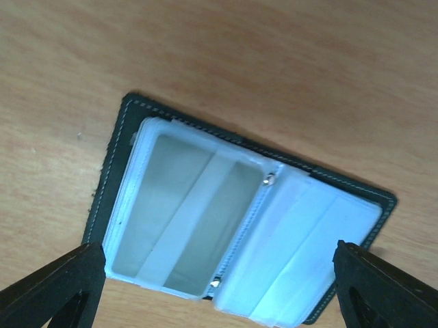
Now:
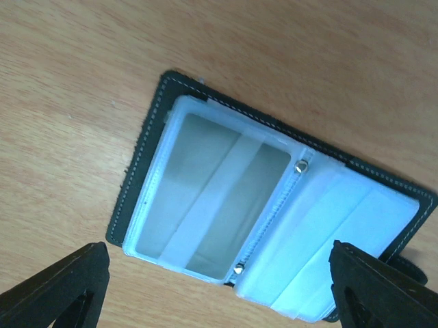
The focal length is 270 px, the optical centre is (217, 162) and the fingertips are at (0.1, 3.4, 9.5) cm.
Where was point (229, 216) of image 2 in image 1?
[205, 232]
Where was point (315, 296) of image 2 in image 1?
[291, 303]
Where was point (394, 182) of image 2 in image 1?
[356, 187]
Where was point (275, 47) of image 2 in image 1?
[237, 73]
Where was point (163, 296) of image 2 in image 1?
[147, 320]
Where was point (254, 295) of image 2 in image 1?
[232, 307]
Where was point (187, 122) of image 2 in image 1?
[159, 143]
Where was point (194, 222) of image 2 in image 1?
[171, 240]
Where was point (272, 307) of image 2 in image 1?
[250, 318]
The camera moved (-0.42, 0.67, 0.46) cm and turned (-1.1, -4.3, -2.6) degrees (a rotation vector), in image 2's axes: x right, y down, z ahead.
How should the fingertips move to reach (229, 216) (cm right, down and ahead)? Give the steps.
Match in image 1: (205, 232)
Lens distortion: small
Corrected for the turn = (205, 232) rotated by (1.1, 4.3, 2.6) degrees = (222, 226)
Disparity in y = 226 - 216 = 10 px
Pixels from centre = 226 - 162 = 64 px
Depth = (focal length · move down - pixels from centre · move ahead) / disparity = (270 · 0.67 - 64 · 0.46) / 10 = (180.9 - 29.44) / 10 = 151.46 / 10 = 15.1 cm
Right of the camera = (x - centre x) · depth / focal length = (229 - 217) · 15.1 / 270 = 0.7 cm
Down from the camera = (y - centre y) · depth / focal length = (216 - 162) · 15.1 / 270 = 3.0 cm
Offset = (right, down, depth) - fingertips = (0.7, 3.0, 15.1) - (0.1, 3.4, 9.5) = (0.6, -0.4, 5.6) cm
Between the fingers? no
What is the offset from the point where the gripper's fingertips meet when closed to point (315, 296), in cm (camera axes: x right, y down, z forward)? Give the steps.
Match in image 1: (291, 303)
Lens distortion: small
Corrected for the turn = (291, 303) rotated by (1.1, 4.3, 2.6) degrees = (306, 303)
Disparity in x = 306 - 315 = -9 px, too small to triangulate
Depth by eye ≈ 16.2 cm
Right of the camera ≈ 6.0 cm
Down from the camera ≈ 8.2 cm
Offset = (right, down, depth) - fingertips = (6.0, 8.2, 16.2) - (0.1, 3.4, 9.5) = (5.9, 4.8, 6.7) cm
Between the fingers? no
